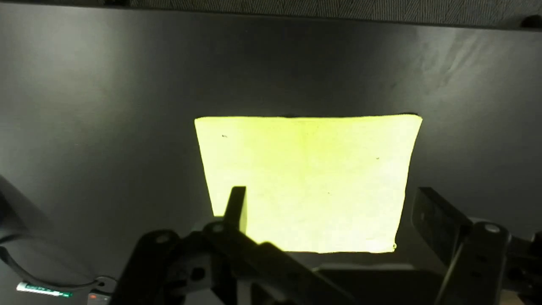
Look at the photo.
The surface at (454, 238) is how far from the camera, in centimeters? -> Its depth is about 12.6 cm.
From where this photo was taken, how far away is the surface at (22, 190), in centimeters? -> Depth: 59.5 cm.
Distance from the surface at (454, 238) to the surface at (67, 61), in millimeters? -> Approximately 526 mm.
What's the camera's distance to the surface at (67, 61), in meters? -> Depth: 0.455 m.
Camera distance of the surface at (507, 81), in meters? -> The depth is 0.453 m.
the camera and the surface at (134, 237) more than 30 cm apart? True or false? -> True.
